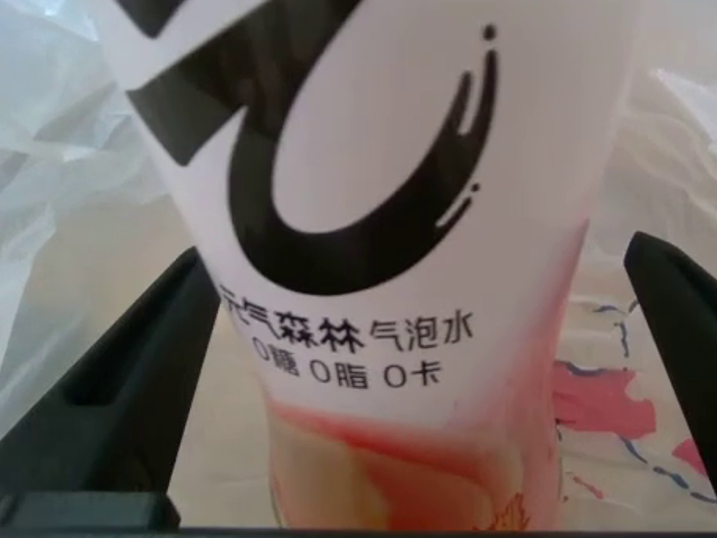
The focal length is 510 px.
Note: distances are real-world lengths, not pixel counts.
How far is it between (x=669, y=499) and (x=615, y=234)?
0.303 ft

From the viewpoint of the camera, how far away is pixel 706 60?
0.382 feet

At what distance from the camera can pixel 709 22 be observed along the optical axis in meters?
0.110

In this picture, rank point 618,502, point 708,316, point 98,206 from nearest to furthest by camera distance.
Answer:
point 708,316 < point 618,502 < point 98,206

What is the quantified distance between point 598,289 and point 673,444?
6.5 centimetres

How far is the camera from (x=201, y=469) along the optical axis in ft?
0.494

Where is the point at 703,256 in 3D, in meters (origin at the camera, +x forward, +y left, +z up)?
(0.164, -0.116, 0.004)

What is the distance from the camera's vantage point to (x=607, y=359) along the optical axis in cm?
17.2

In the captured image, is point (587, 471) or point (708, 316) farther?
point (587, 471)

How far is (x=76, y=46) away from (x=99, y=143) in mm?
28

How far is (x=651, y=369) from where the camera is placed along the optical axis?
16.7 cm

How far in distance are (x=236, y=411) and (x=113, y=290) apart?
59mm

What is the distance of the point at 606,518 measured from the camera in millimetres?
128

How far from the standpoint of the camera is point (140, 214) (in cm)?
17.3

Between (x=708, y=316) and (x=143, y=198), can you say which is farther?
(x=143, y=198)

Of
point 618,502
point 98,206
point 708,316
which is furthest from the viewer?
point 98,206

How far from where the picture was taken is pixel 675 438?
146 millimetres

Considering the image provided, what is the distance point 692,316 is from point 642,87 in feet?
0.248

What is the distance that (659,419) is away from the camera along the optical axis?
5.96 inches

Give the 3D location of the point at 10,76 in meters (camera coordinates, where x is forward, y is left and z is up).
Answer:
(0.129, 0.084, 0.047)

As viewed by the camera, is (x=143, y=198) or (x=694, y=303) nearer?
(x=694, y=303)

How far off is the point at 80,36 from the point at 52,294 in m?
0.076

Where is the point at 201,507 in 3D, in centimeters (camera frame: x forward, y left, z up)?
(14.1, 4.3, -6.5)
